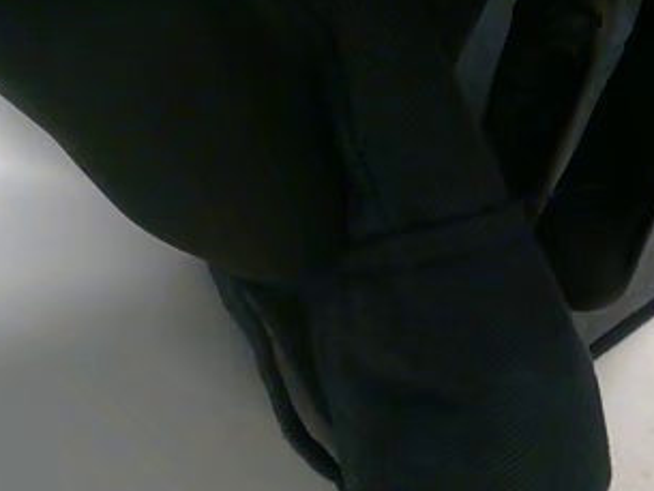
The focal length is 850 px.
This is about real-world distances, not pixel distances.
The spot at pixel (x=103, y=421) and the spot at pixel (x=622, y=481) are 110 millimetres apart.
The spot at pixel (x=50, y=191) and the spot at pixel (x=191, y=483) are 63 millimetres apart.
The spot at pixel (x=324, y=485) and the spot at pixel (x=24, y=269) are 67 millimetres apart.
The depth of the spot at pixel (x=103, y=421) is 151 millimetres.
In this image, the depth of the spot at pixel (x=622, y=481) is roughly 179 millimetres.
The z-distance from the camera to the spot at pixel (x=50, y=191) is 172 millimetres.
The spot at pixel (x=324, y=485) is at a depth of 155 millimetres.
